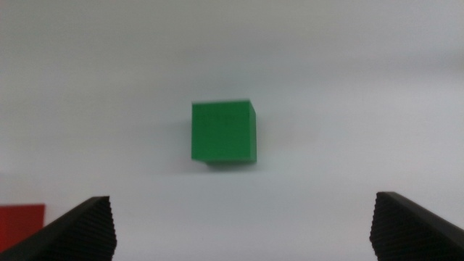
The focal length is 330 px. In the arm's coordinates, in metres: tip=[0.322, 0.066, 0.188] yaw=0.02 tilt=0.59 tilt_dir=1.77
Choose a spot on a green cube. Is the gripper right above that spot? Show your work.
Green cube: at (222, 119)
Spot straight below the gripper: (263, 212)
Error right in the image ≈ -0.029 m
Error up in the image ≈ 0.074 m
Image right, in the arm's axes = (cos(yaw), sin(yaw)) = (cos(0.02), sin(0.02)) = (1.000, 0.020)
Image up, in the arm's axes = (-sin(yaw), cos(yaw)) = (-0.020, 1.000)
Move = error right * image right + error up * image up = -0.029 * (1.000, 0.020) + 0.074 * (-0.020, 1.000) = (-0.030, 0.073) m
New position = tip + move = (0.322, 0.066) + (-0.030, 0.073) = (0.292, 0.139) m
Length of the move = sqrt((-0.030)^2 + 0.073^2) = 0.079 m
Lined up (within 0.02 m)? 0.079 >= 0.02, so no
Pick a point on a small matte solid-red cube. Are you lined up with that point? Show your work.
Small matte solid-red cube: at (22, 217)
Spot straight below the gripper: (263, 212)
Error right in the image ≈ -0.222 m
Error up in the image ≈ -0.004 m
Image right, in the arm's axes = (cos(yaw), sin(yaw)) = (cos(0.02), sin(0.02)) = (1.000, 0.020)
Image up, in the arm's axes = (-sin(yaw), cos(yaw)) = (-0.020, 1.000)
Move = error right * image right + error up * image up = -0.222 * (1.000, 0.020) + (-0.004) * (-0.020, 1.000) = (-0.222, -0.008) m
New position = tip + move = (0.322, 0.066) + (-0.222, -0.008) = (0.100, 0.058) m
Length of the move = sqrt((-0.222)^2 + (-0.008)^2) = 0.222 m
Lined up (within 0.02 m)? 0.222 >= 0.02, so no
